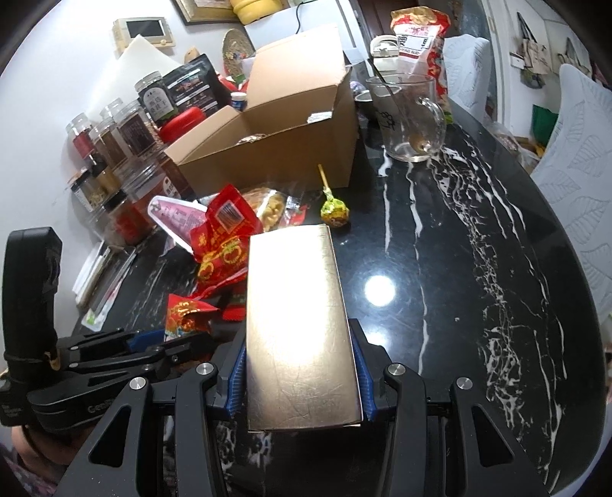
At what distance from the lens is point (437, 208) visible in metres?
0.201

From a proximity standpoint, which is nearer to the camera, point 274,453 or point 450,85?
point 274,453

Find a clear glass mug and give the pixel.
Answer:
(407, 118)

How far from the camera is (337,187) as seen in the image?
26.9cm

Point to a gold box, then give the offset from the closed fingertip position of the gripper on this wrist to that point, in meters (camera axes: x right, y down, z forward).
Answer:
(296, 325), offset (-0.003, -0.009, -0.032)

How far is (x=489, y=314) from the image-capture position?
0.124 m

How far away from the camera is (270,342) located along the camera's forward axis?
0.094m

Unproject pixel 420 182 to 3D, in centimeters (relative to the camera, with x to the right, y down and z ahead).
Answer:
(13.6, -9.0, 23.3)

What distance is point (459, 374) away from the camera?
110 mm

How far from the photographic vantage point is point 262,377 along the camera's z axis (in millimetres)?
86

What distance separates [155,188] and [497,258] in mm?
464

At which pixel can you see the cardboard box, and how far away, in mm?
(275, 153), 244 mm

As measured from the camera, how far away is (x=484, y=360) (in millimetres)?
108

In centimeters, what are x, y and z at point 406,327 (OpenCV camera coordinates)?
(7.1, 4.5, 14.5)

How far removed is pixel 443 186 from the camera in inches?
8.58

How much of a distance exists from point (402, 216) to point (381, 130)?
0.443ft

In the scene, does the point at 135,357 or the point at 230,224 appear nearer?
the point at 135,357

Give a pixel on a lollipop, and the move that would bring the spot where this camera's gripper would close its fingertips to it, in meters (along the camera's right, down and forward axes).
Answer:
(334, 212), offset (0.030, -0.081, 0.082)

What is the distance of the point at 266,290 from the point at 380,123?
0.849ft

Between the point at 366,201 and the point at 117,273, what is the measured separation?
409 millimetres
